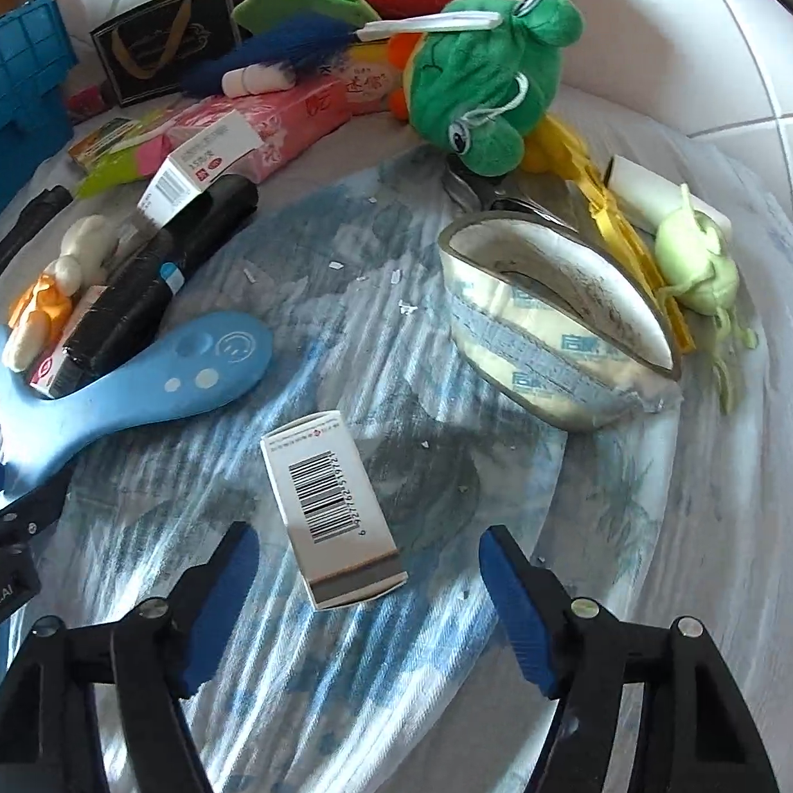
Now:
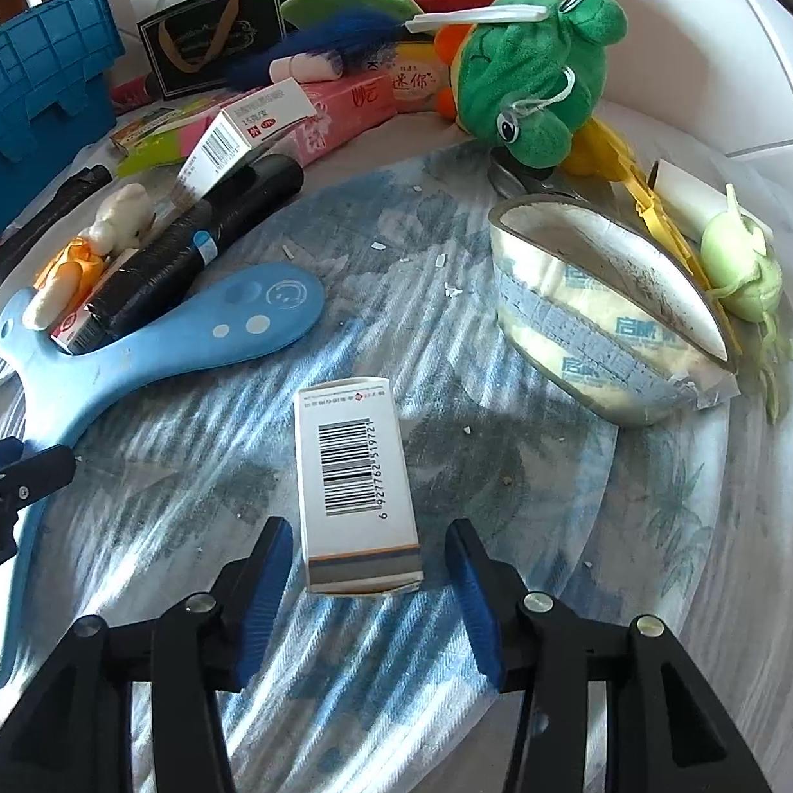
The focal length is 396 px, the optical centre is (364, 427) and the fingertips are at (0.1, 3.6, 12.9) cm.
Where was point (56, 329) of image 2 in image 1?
[35, 373]
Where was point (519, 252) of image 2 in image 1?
[468, 275]
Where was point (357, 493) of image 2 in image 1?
[335, 518]
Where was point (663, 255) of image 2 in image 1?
[611, 265]
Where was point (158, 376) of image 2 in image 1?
[121, 426]
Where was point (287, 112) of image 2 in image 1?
[233, 148]
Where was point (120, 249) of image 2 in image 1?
[88, 285]
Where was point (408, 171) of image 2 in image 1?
[363, 183]
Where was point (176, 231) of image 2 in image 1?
[141, 265]
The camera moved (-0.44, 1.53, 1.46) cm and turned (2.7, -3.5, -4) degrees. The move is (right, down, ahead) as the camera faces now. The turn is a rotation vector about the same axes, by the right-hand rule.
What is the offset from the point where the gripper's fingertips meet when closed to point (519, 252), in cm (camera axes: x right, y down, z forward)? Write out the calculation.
In image 1: (468, 275)
Lens distortion: too large to triangulate
Depth ≈ 12.6 cm
Right of the camera ≈ 5.6 cm
Down from the camera ≈ -6.4 cm
From the fingertips = (right, down, depth) − fingertips = (5.6, -6.4, 12.6) − (0.1, 3.6, 12.9) = (5.5, -10.0, -0.3) cm
Between the fingers? no
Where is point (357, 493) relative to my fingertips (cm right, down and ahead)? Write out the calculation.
In image 1: (335, 518)
Lens distortion: small
Without the rotation = (335, 518) rotated by (-2.7, 3.5, 4) degrees = (352, 536)
Parallax in y = 536 − 493 = 43 px
Pixels from centre = 536 − 427 = 109 px
Depth = (focal length × move down − pixels from centre × move ahead) ÷ parallax = (396 × 1.53 − 109 × 1.46) ÷ 43 = (605.88 − 159.14) ÷ 43 = 446.74 ÷ 43 = 10.4 cm
Right of the camera = (x − centre x) × depth ÷ focal length = (357 − 364) × 10.4 ÷ 396 = -0.2 cm
Down from the camera = (y − centre y) × depth ÷ focal length = (493 − 427) × 10.4 ÷ 396 = 1.7 cm
From the fingertips = (right, down, depth) − fingertips = (-0.2, 1.7, 10.4) − (0.1, 3.6, 12.9) = (-0.3, -1.9, -2.5) cm
Between the fingers? no
